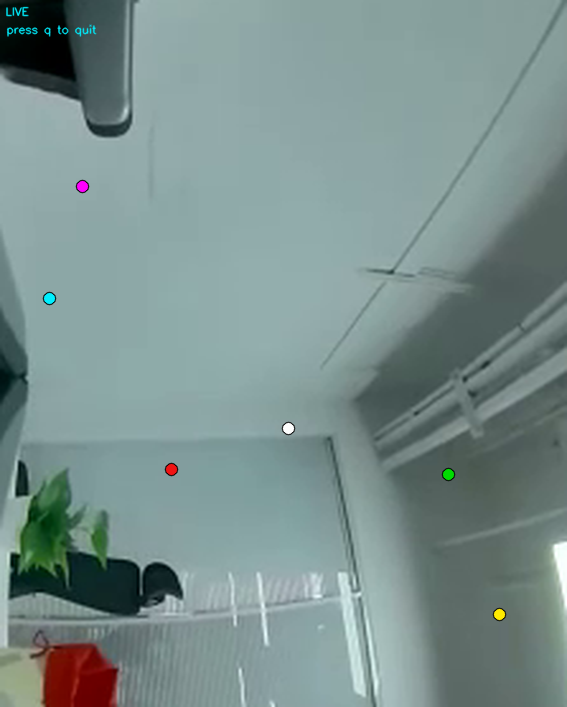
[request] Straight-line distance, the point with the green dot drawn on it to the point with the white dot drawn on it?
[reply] 1.38 m
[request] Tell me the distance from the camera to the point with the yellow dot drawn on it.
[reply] 2.45 m
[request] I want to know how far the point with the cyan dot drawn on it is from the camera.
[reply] 1.43 m
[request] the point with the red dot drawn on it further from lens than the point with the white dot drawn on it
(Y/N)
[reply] N
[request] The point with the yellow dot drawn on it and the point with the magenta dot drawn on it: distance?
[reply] 3.69 m
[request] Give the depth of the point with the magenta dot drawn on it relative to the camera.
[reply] 1.09 m
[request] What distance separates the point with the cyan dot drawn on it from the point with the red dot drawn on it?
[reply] 1.36 m
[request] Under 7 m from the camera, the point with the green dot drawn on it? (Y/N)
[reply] Y
